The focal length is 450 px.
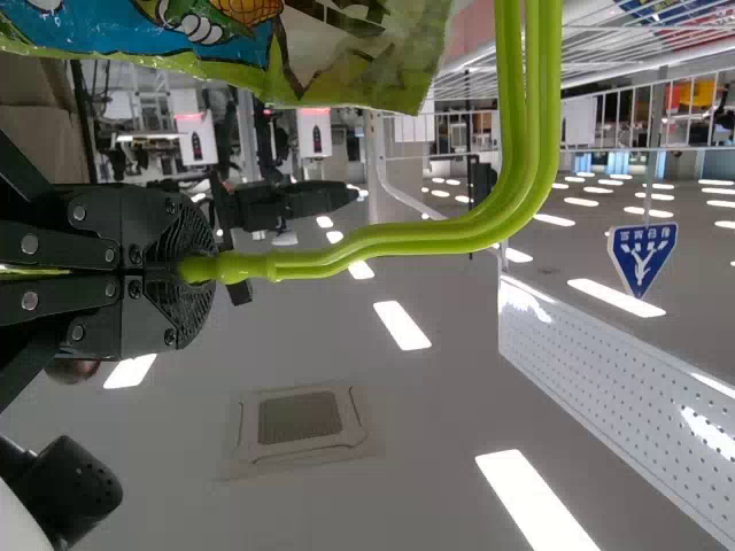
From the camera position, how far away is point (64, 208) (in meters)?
0.130

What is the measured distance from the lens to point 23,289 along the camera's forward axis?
115 millimetres
